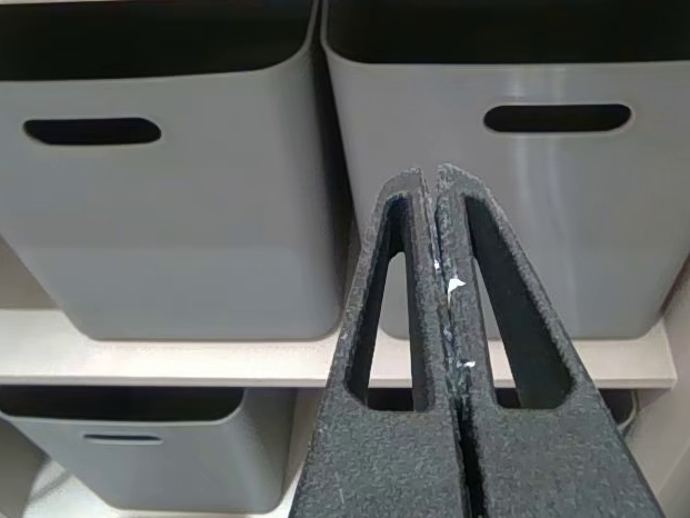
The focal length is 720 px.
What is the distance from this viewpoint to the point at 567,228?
0.45 meters

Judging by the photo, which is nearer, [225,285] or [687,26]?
[687,26]

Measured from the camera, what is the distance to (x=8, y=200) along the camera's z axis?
1.533 ft

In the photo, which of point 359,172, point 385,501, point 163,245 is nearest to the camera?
point 385,501

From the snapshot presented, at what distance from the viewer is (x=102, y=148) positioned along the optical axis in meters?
0.42

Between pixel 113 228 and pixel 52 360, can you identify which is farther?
pixel 52 360

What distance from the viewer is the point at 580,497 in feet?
0.24

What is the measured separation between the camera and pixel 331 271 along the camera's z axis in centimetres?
53.8

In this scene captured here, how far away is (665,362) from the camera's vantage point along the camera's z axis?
0.56m

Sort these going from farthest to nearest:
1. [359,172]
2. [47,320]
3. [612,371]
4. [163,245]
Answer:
[47,320] → [612,371] → [163,245] → [359,172]

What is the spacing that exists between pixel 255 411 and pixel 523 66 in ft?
1.62

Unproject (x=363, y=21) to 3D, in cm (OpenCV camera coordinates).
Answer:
(1.1, -13.8, 41.0)

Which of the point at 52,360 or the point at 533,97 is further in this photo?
the point at 52,360

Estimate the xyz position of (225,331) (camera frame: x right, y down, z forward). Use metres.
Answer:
(-0.097, 0.059, 0.597)

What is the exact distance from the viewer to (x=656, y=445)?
0.61 metres

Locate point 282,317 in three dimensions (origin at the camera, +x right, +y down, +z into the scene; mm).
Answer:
(-48, 46, 575)

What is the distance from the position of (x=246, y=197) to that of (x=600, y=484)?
388mm

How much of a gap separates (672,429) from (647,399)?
0.183 ft

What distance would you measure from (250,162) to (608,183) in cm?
21.2

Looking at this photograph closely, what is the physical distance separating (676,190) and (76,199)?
0.37 meters

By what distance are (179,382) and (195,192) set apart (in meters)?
0.22

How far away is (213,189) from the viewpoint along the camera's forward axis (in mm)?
443

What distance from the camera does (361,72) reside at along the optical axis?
0.37m
